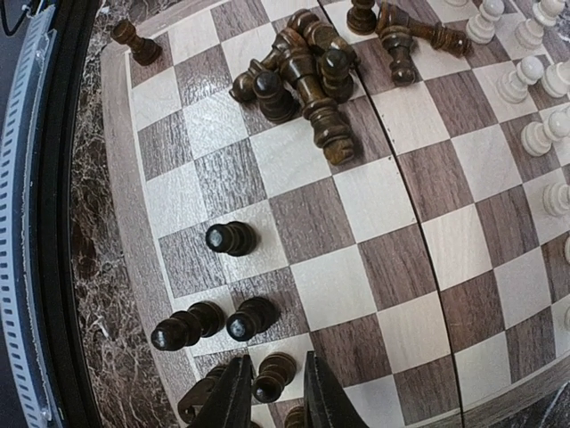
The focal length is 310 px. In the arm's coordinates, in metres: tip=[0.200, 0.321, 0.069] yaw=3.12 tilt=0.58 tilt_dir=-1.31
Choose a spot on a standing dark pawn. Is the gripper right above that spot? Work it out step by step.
Standing dark pawn: at (275, 373)
Going straight down, the gripper lands at: (291, 341)
Offset right in the picture: about -0.004 m
Offset up in the picture: about -0.009 m
Picture right, in the arm's axes = (cos(yaw), sin(yaw)) = (cos(3.12), sin(3.12)) = (-1.000, 0.022)
Picture up, in the arm's axes = (-sin(yaw), cos(yaw)) = (-0.022, -1.000)
Move = offset right * picture right + offset up * picture up = -0.004 * (-1.000, 0.022) + (-0.009) * (-0.022, -1.000) = (0.004, 0.009) m
New position = tip + move = (0.200, 0.321) + (0.004, 0.009) = (0.204, 0.330) m
Length of the move = sqrt(0.004^2 + 0.009^2) = 0.010 m
Lined up (within 0.02 m)? 0.010 < 0.02, so yes
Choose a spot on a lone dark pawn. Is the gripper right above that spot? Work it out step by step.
Lone dark pawn: at (135, 41)
Going straight down, the gripper lands at: (291, 341)
Offset right in the picture: about -0.082 m
Offset up in the picture: about 0.153 m
Picture right, in the arm's axes = (cos(yaw), sin(yaw)) = (cos(3.12), sin(3.12)) = (-1.000, 0.022)
Picture up, in the arm's axes = (-sin(yaw), cos(yaw)) = (-0.022, -1.000)
Move = offset right * picture right + offset up * picture up = -0.082 * (-1.000, 0.022) + 0.153 * (-0.022, -1.000) = (0.079, -0.155) m
New position = tip + move = (0.200, 0.321) + (0.079, -0.155) = (0.279, 0.166) m
Length of the move = sqrt(0.079^2 + (-0.155)^2) = 0.174 m
Lined up (within 0.02 m)? 0.174 >= 0.02, so no
